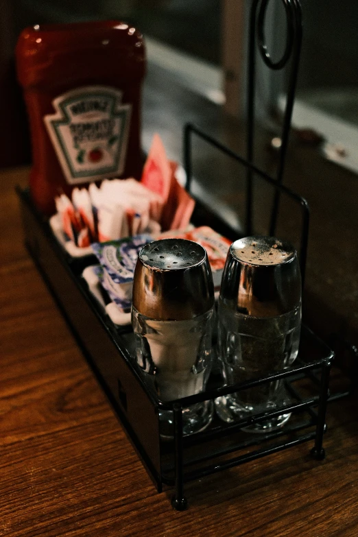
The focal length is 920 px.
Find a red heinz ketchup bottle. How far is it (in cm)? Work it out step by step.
Location: (81, 103)
Edge pixels: (52, 213), (88, 22)
Size in pixels = √((88 - 52)² + (213 - 22)²) = 194 px
Physical size ≈ 12.9 cm
Distance from the camera = focal length × physical size / size in pixels = 920 × 12.9 / 194 = 61.2 cm
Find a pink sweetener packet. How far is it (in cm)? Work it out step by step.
Location: (157, 170)
Edge pixels: (155, 134), (164, 204)
Size in pixels = √((164 - 155)² + (204 - 134)²) = 71 px
Physical size ≈ 4.6 cm
Distance from the camera = focal length × physical size / size in pixels = 920 × 4.6 / 71 = 59.6 cm
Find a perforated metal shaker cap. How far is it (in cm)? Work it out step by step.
Location: (261, 277)
Edge pixels: (239, 239), (282, 313)
Size in pixels = √((282 - 239)² + (313 - 239)²) = 86 px
Physical size ≈ 4.0 cm
Distance from the camera = focal length × physical size / size in pixels = 920 × 4.0 / 86 = 42.8 cm
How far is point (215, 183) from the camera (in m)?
0.73
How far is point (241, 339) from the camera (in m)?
0.45
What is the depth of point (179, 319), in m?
0.43
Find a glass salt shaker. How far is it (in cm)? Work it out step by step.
Location: (258, 326)
Edge pixels: (251, 430), (265, 236)
Size in pixels = √((265 - 251)² + (430 - 236)²) = 195 px
Physical size ≈ 9.4 cm
Distance from the camera = focal length × physical size / size in pixels = 920 × 9.4 / 195 = 44.3 cm
